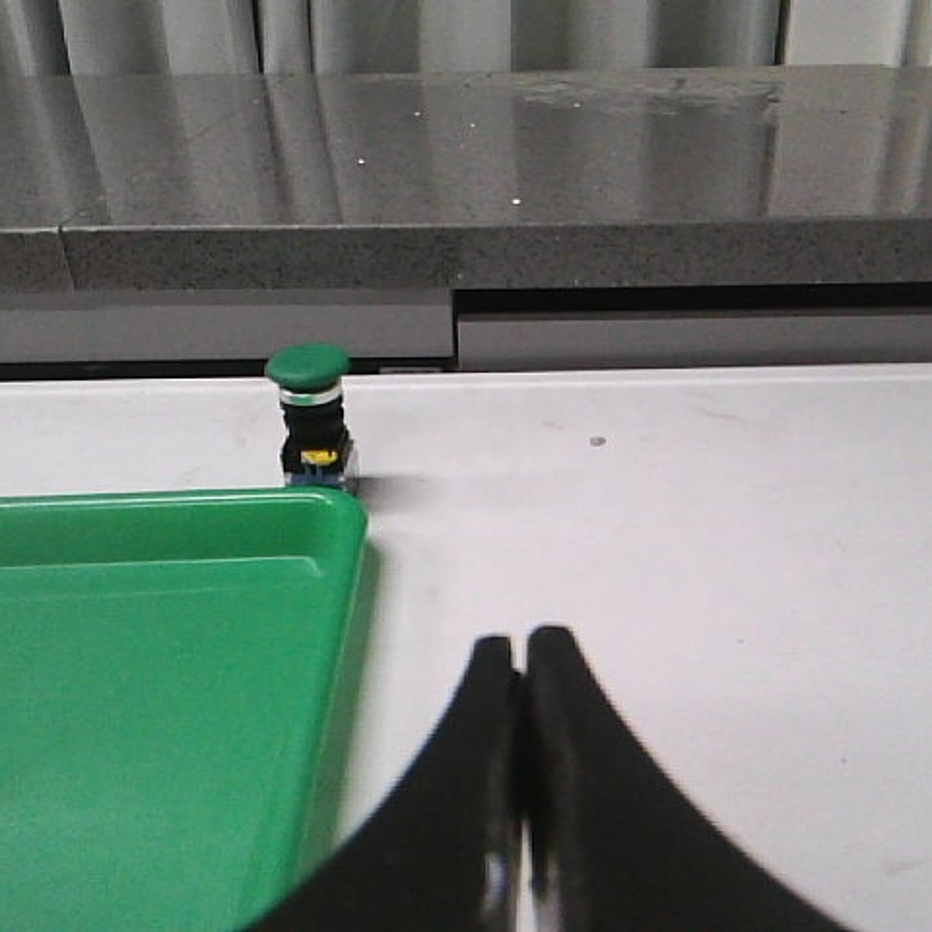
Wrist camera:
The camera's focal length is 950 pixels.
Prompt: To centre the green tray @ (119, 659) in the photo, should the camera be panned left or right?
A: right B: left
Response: B

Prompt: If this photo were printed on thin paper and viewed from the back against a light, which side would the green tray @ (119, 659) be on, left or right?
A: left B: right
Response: B

